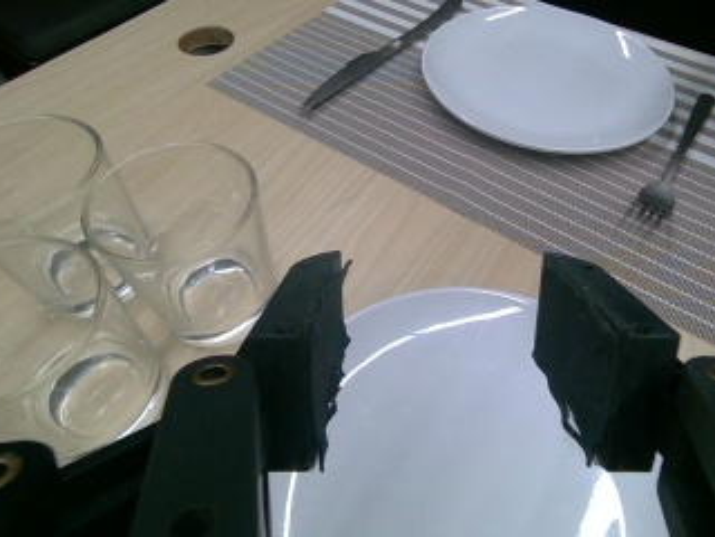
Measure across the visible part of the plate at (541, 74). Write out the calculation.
Physical size ≈ 19.9 cm
Edge pixels: (428, 44), (668, 115)
Size in pixels = √((668 − 428)² + (115 − 44)²) = 250 px
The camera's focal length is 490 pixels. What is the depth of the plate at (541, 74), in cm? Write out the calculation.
Distance = focal length × physical size / size in pixels = 490 × 19.9 / 250 = 39.0 cm
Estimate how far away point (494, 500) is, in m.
0.219
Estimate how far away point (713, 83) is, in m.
0.419
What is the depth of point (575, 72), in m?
0.411
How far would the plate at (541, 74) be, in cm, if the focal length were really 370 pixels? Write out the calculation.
Distance = focal length × physical size / size in pixels = 370 × 19.9 / 250 = 29.5 cm
